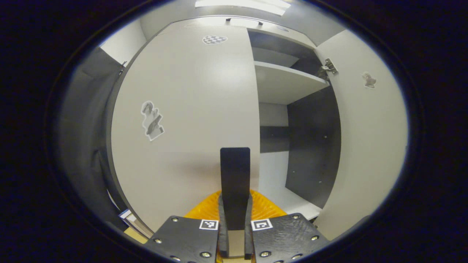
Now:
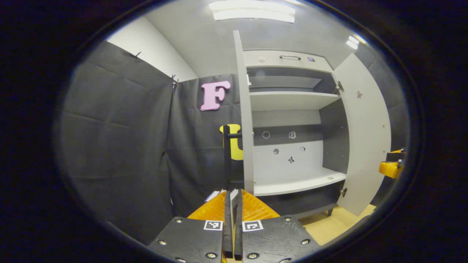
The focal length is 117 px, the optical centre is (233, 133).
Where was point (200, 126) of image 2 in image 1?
hidden
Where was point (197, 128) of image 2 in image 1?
hidden
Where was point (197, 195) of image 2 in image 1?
hidden
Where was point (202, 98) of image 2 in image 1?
hidden
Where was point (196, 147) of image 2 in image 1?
hidden
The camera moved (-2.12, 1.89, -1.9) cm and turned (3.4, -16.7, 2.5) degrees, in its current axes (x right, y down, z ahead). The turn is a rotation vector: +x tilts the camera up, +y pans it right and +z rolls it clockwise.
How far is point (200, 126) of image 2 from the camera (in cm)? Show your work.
Match in image 1: hidden, so can't triangulate
Estimated depth ≈ 73.7 cm
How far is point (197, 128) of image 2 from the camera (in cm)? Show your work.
Match in image 1: hidden, so can't triangulate
Estimated depth ≈ 74.1 cm
